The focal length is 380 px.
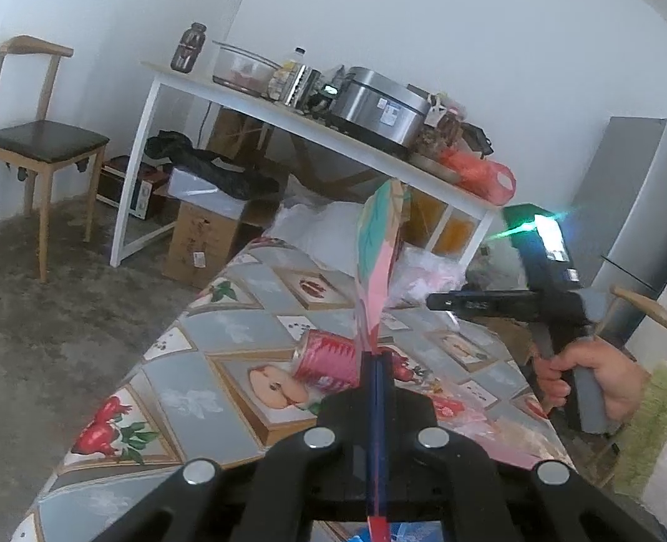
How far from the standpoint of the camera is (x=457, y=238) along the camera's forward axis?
79.34 inches

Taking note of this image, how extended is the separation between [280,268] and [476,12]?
2.201 m

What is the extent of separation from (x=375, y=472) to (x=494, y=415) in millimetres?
533

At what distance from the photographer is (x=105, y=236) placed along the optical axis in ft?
4.635

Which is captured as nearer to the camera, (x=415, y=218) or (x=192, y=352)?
(x=192, y=352)

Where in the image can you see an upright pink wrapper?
[375,259]

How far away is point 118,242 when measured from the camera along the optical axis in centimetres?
124.5

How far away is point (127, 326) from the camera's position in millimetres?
1055

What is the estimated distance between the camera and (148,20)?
1391mm

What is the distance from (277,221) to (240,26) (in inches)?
63.99

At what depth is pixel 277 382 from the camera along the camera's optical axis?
1.371ft

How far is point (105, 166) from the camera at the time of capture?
157.2cm

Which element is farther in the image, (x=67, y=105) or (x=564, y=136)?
(x=564, y=136)

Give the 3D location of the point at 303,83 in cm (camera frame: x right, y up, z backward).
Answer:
(-11.4, 62.9, -118.2)

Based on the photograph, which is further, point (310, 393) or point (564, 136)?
point (564, 136)

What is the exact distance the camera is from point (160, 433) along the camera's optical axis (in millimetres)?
283

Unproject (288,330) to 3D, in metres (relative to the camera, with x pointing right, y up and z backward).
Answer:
(-0.063, -0.083, -0.528)

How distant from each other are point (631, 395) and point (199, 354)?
1.418 ft
